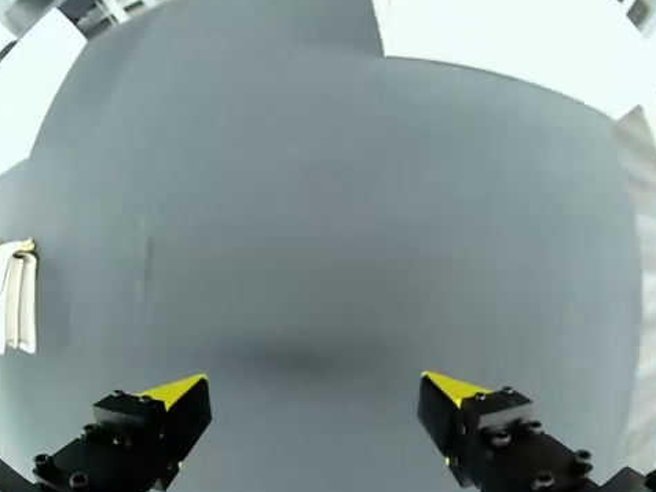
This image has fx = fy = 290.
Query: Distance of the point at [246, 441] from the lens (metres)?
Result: 0.189 m
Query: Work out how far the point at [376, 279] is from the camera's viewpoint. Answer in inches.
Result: 8.4 in
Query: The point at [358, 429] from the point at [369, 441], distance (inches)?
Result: 0.6 in
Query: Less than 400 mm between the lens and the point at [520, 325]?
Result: yes
